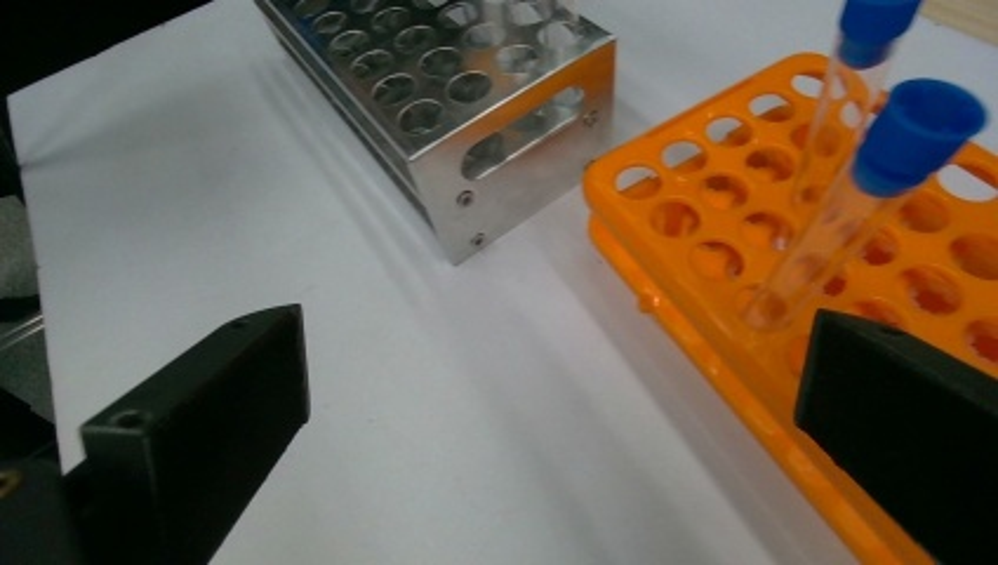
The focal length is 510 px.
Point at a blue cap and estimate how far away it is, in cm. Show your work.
Pixel: (933, 114)
Endpoints: (884, 109), (940, 166)
Apparent size = sqrt((940 - 884)^2 + (166 - 109)^2) = 80 px
True size ≈ 1.5 cm
Depth = focal length * true size / apparent size = 510 * 1.5 / 80 = 9.6 cm
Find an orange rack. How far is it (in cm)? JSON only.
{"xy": [695, 224], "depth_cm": 18.9}
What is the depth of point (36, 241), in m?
0.314
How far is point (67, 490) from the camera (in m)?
0.054
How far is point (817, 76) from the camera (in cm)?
21.8
